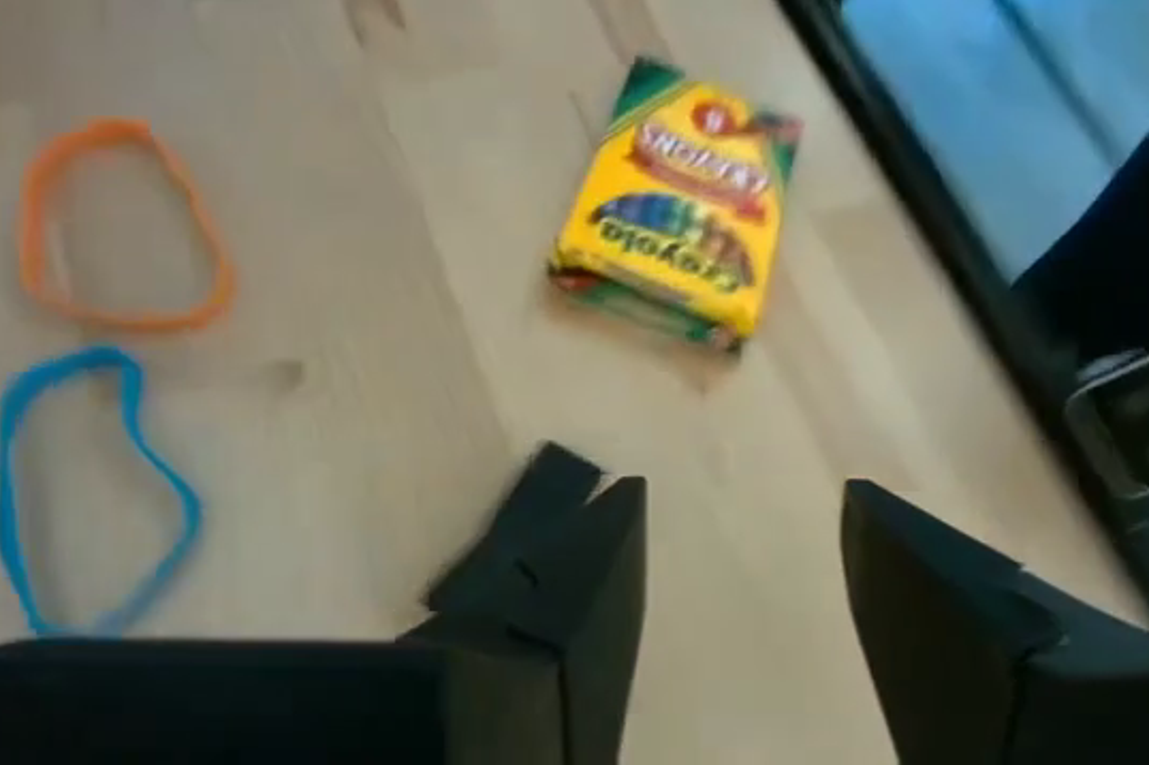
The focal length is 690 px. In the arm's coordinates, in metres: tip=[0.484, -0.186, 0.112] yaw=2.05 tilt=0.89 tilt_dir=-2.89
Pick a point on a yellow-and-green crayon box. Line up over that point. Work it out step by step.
Yellow-and-green crayon box: pixel (665, 248)
Where the gripper would land: (621, 623)
Error right in the picture ≈ 0.007 m
Error up in the picture ≈ 0.118 m
Picture right, in the arm's axes = (cos(yaw), sin(yaw)) = (cos(2.05), sin(2.05)) = (-0.461, 0.887)
Picture up, in the arm's axes = (-sin(yaw), cos(yaw)) = (-0.887, -0.461)
Move = error right × picture right + error up × picture up = 0.007 × (-0.461, 0.887) + 0.118 × (-0.887, -0.461) = (-0.108, -0.048) m
Goal = tip + move = (0.484, -0.186) + (-0.108, -0.048) = (0.376, -0.234) m
Distance to move = √((-0.108)² + (-0.048)²) = 0.118 m
Lined up before moving (within 0.02 m)? 0.118 ≥ 0.02, so no
